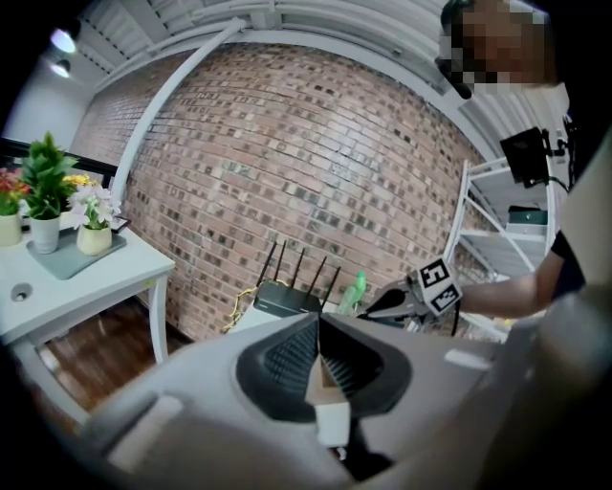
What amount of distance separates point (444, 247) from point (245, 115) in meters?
1.422

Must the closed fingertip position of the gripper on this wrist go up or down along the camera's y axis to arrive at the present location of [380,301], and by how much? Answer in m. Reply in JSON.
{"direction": "down", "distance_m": 0.080}

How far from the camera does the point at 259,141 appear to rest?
619mm

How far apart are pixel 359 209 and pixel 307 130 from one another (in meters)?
0.485

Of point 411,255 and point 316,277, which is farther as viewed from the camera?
point 411,255

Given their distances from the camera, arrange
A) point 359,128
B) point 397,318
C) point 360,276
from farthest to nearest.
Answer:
point 359,128 → point 360,276 → point 397,318

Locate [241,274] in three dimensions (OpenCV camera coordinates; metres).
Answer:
(-0.345, 0.154, 0.679)

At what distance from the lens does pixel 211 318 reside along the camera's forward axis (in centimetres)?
69.7

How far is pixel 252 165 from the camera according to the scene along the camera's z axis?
2.071ft

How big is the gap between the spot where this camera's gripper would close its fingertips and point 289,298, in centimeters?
43.8

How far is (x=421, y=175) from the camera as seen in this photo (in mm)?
675

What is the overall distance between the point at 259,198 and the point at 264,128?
0.383 metres

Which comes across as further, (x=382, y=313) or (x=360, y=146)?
(x=360, y=146)

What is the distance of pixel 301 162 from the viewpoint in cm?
64.4

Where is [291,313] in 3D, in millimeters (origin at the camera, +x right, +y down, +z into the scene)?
(-61, 228, 441)

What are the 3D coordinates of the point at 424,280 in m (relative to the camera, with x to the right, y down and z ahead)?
(0.215, 0.070, 0.225)

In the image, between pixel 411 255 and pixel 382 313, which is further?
pixel 411 255

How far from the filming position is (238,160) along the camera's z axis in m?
0.623

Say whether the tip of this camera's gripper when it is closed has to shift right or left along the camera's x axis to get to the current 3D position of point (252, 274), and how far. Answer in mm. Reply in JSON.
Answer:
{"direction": "left", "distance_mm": 291}

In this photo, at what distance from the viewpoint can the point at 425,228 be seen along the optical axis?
0.707m

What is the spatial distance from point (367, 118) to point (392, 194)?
467 mm

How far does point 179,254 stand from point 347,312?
0.920 m

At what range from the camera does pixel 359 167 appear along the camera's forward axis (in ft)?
2.167

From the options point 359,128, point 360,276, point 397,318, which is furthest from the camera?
point 359,128

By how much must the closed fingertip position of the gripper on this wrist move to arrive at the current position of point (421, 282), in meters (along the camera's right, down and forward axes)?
(0.203, 0.021, 0.118)

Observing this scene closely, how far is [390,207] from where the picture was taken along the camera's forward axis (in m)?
0.687

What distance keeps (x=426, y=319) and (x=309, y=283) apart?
540 millimetres
